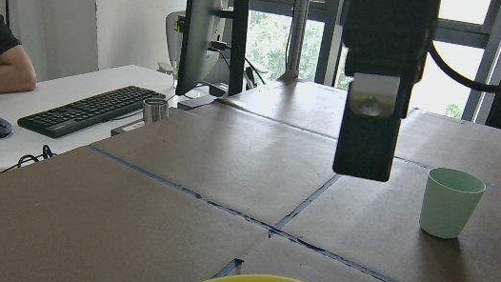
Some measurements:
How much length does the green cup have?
10.0 centimetres.
